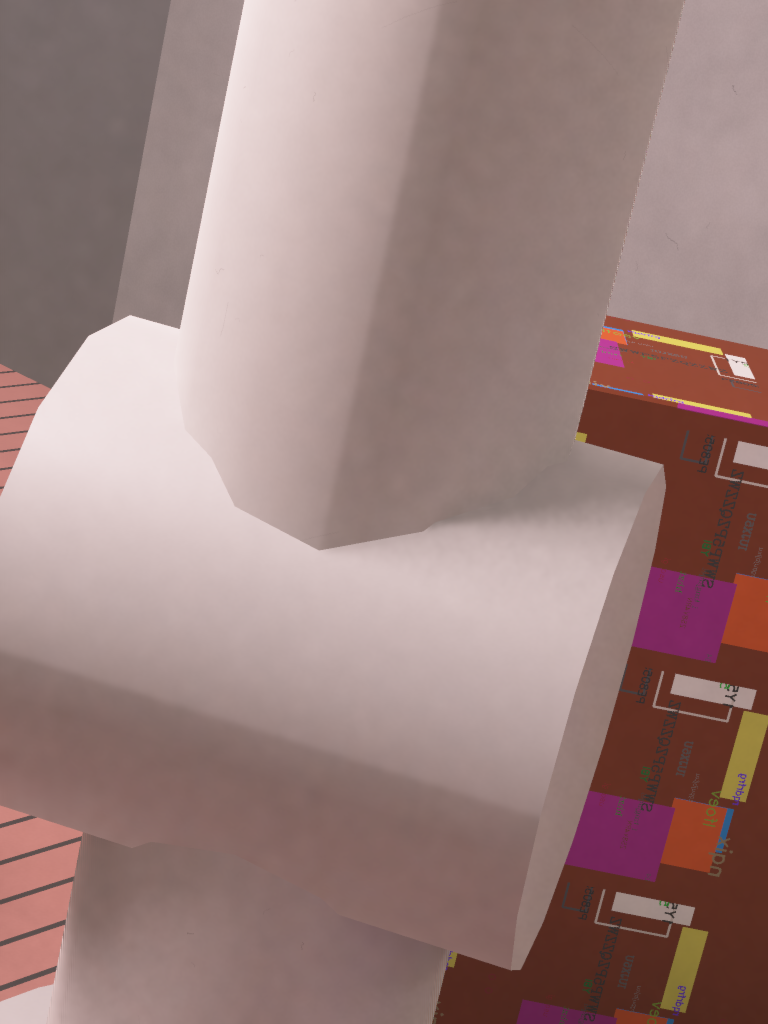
1. how far away is the surface at column 282, row 70 from the camera in this shot
In cm, please. Roughly is fine. Return JSON.
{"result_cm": 36}
2. Which has the larger depth value, the surface at column 324, row 769 or the surface at column 15, row 825? Return JSON.
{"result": "surface at column 15, row 825"}
3. the depth at the surface at column 367, row 674? In cm, please. Roughly is fine. Return JSON.
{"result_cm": 36}
4. Work out how far the surface at column 15, row 825 is from the surface at column 282, row 70. In cm, please. Roughly is fine. Return JSON.
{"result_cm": 30}
5. Quick one: depth of the surface at column 716, row 99? In cm, please. Roughly is fine. Return JSON.
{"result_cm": 103}
